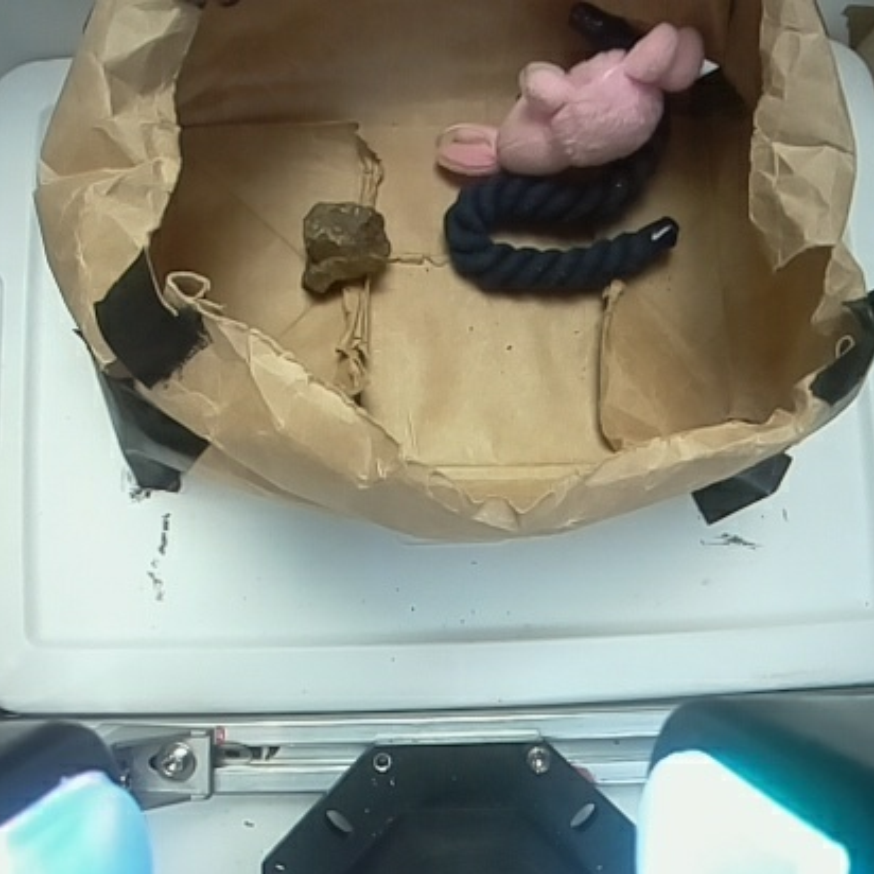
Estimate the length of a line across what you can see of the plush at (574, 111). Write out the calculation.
Real span ≈ 10.4 cm
Endpoints: (437, 154), (699, 73)
Span in the image = √((699 - 437)² + (154 - 73)²) = 274 px
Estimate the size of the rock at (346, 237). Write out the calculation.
Real span ≈ 3.1 cm
Endpoints: (345, 281), (347, 203)
Span in the image = √((347 - 345)² + (281 - 203)²) = 78 px
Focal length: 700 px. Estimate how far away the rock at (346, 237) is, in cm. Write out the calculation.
Distance = focal length · real span / span in the image = 700 · 3.1 / 78 = 27.8 cm
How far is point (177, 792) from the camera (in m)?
0.28
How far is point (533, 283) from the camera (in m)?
0.28
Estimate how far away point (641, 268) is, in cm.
28.8
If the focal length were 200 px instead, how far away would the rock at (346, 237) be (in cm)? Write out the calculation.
Distance = focal length · real span / span in the image = 200 · 3.1 / 78 = 7.9 cm
